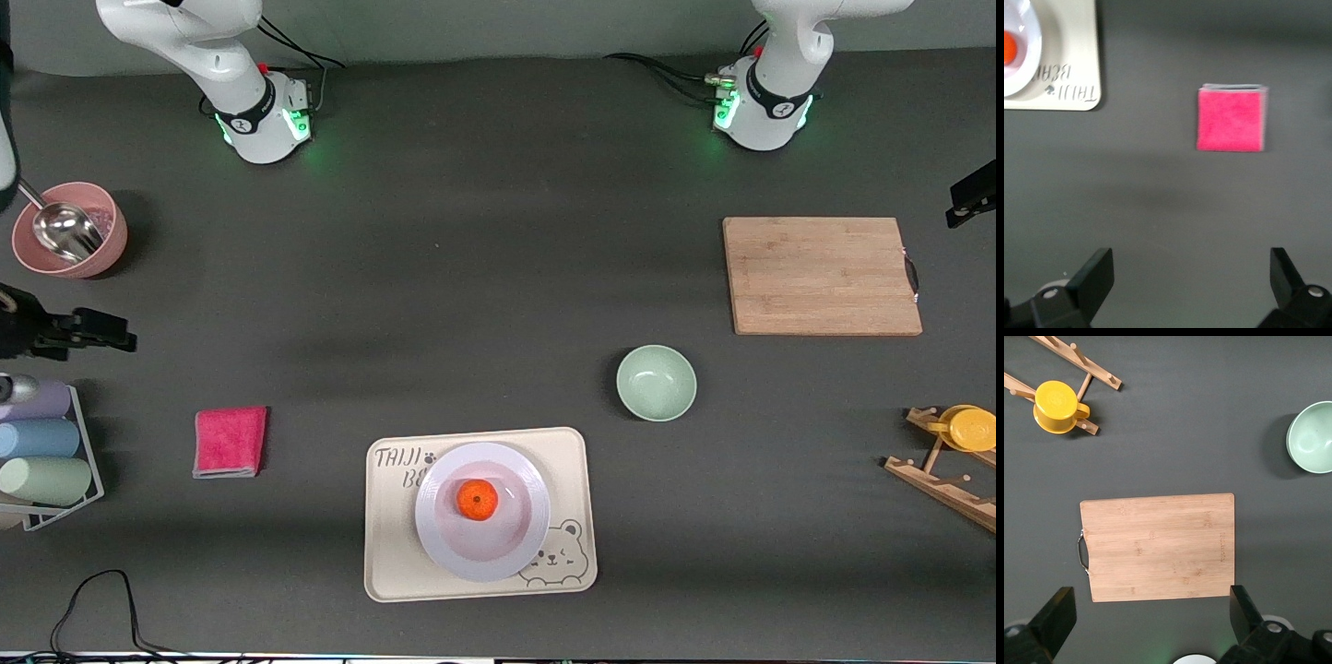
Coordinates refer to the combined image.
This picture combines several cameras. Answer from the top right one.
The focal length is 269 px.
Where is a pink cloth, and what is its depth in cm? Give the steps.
Location: (1230, 120)
Edge pixels: (1198, 117), (1265, 118)
Size in pixels = √((1265 - 1198)² + (118 - 117)²) = 67 px
Real size ≈ 12.3 cm
Depth = focal length · real size / size in pixels = 269 · 12.3 / 67 = 49.4 cm
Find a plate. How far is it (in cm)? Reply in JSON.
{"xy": [1029, 59], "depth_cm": 49.2}
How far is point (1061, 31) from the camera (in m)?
0.500
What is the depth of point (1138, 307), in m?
0.620
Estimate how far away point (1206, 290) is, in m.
0.593
